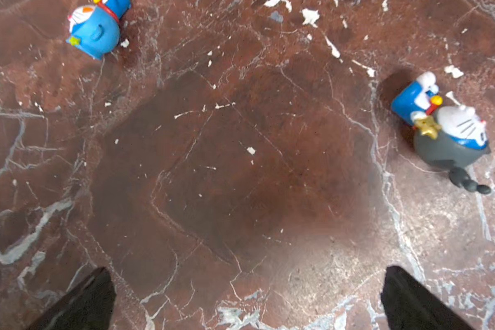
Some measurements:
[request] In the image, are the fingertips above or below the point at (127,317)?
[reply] above
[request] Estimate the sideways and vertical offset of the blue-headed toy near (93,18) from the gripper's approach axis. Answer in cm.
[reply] 9.3 cm left; 6.6 cm up
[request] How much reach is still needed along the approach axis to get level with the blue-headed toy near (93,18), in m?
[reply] about 0.121 m
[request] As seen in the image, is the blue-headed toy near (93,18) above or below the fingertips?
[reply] above
